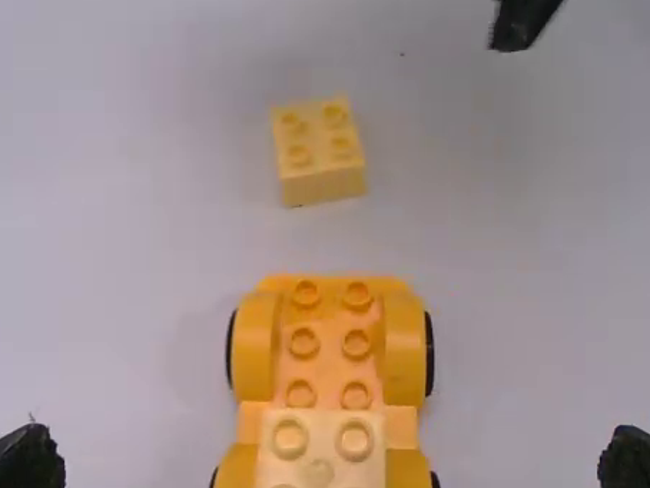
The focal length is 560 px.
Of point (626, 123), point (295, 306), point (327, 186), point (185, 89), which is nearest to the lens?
point (295, 306)

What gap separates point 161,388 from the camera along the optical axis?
0.605 ft

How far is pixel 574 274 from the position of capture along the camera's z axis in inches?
7.89

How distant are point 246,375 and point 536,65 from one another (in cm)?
19.5

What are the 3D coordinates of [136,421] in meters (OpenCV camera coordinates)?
(-0.061, 0.057, 0.179)

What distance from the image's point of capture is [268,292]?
0.173 meters

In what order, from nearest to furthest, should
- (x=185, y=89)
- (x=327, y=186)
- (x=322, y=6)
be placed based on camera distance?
1. (x=327, y=186)
2. (x=185, y=89)
3. (x=322, y=6)

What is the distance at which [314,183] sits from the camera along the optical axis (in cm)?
21.0

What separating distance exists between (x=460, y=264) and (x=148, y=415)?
12.0 centimetres

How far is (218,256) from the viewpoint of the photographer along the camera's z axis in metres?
0.210

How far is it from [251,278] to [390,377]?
71 millimetres

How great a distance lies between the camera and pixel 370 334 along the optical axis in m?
0.165

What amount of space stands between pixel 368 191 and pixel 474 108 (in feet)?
0.211

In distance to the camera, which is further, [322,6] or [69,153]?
[322,6]

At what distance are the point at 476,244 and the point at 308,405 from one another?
3.62 inches

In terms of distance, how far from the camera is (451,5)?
280mm

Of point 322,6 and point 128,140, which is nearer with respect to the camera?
point 128,140

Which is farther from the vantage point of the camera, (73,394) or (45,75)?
(45,75)

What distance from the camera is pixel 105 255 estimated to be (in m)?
0.213

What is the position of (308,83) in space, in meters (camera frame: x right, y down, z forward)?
(-0.008, -0.073, 0.256)

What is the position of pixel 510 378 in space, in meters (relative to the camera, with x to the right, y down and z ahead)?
(0.061, 0.044, 0.181)

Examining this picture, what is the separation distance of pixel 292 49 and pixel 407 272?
130mm

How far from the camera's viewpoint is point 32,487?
0.281ft
